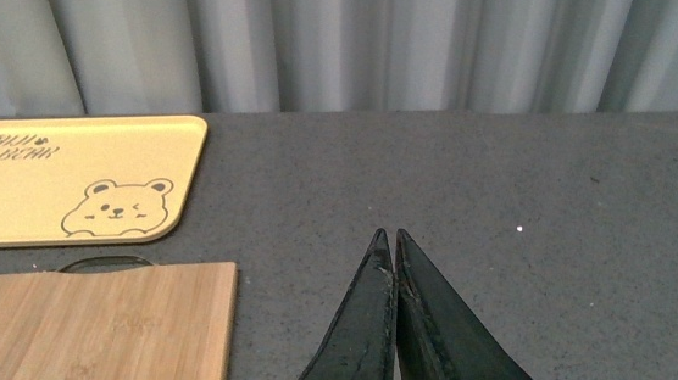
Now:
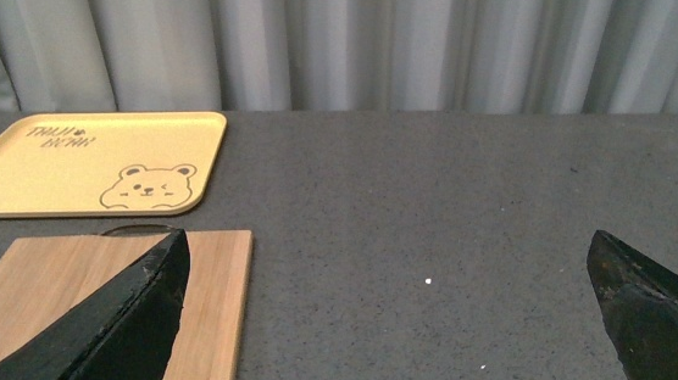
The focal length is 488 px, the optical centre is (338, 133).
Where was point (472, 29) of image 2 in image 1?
[478, 21]
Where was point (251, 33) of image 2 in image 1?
[233, 28]
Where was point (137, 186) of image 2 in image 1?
[105, 207]
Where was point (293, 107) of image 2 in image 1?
[281, 108]
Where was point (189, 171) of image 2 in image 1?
[165, 186]
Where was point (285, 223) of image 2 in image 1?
[275, 250]
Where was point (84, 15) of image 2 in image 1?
[43, 9]
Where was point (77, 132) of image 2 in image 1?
[38, 141]
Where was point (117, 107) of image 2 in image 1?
[85, 111]
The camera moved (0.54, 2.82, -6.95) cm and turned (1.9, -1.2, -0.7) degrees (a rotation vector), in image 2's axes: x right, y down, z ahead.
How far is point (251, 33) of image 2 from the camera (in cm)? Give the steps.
Match in image 1: (233, 28)
Lens distortion: small
Corrected for the turn = (233, 28) rotated by (-1.9, 1.2, 0.7) degrees = (245, 44)
Shift in y = 44 − 33 = 11 px
Pixels from centre = 44 − 133 = -89 px
Depth = (focal length × move down − pixels from centre × move ahead) ÷ shift = (488 × 2.82 − (-89) × (-6.95)) ÷ 11 = (1376.16 − 618.55) ÷ 11 = 757.61 ÷ 11 = 68.9 cm
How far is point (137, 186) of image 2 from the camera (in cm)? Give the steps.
Match in image 1: (105, 207)
Lens distortion: small
Corrected for the turn = (105, 207) rotated by (-1.9, 1.2, 0.7) degrees = (115, 220)
Shift in y = 220 − 186 = 34 px
Pixels from centre = 220 − 133 = 87 px
Depth = (focal length × move down − pixels from centre × move ahead) ÷ shift = (488 × 2.82 − 87 × (-6.95)) ÷ 34 = (1376.16 − (-604.65)) ÷ 34 = 1980.81 ÷ 34 = 58.3 cm
